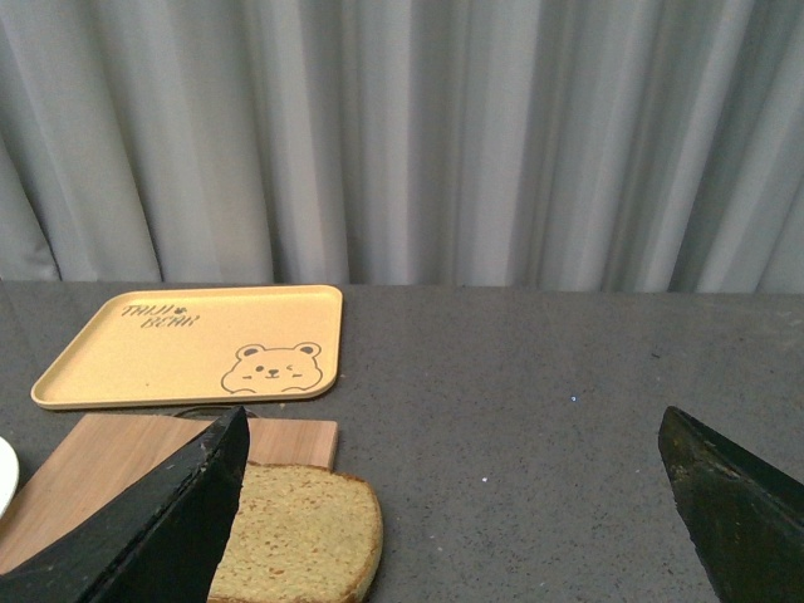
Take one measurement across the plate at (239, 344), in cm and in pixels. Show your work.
True size ≈ 31.4 cm
Opposite edges: (62, 352), (339, 341)
Size in the image = √((339 − 62)² + (352 − 341)²) = 277 px
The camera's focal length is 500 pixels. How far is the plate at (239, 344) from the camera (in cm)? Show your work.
Distance from the camera = focal length × true size ÷ size in the image = 500 × 31.4 ÷ 277 = 56.7 cm
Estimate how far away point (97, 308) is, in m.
0.67
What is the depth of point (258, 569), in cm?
31.9
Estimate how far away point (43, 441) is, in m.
0.46
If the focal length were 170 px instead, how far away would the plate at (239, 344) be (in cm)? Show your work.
Distance from the camera = focal length × true size ÷ size in the image = 170 × 31.4 ÷ 277 = 19.3 cm
